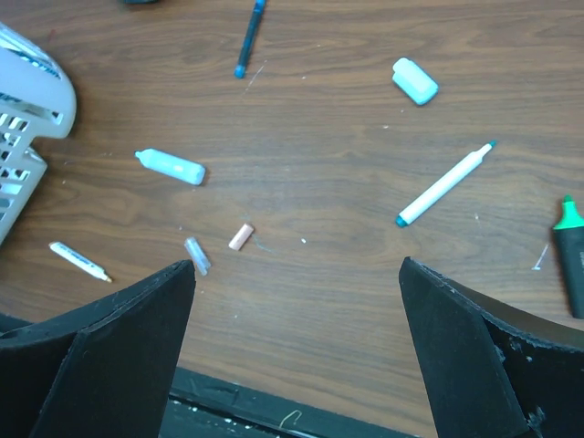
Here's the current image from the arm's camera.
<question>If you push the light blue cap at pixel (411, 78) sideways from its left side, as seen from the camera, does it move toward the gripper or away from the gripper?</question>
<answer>Away from the gripper</answer>
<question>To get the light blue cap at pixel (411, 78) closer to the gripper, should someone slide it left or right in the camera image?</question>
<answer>Left</answer>
